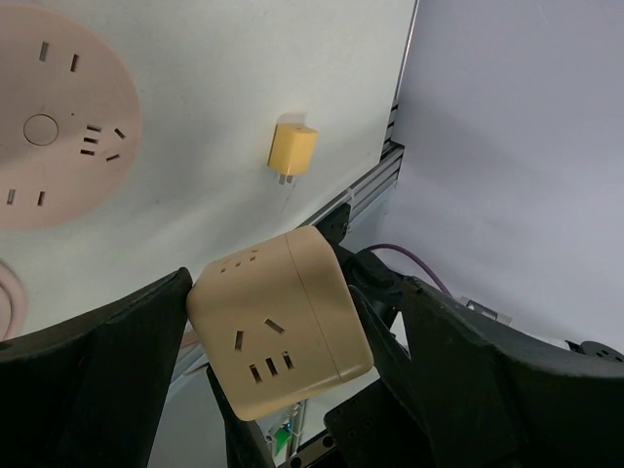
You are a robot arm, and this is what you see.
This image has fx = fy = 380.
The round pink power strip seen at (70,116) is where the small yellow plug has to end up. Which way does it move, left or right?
Left

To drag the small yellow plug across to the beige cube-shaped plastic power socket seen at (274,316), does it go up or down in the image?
Down

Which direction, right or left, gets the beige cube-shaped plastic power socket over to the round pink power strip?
Left

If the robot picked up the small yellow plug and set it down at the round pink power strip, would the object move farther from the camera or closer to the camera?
Closer

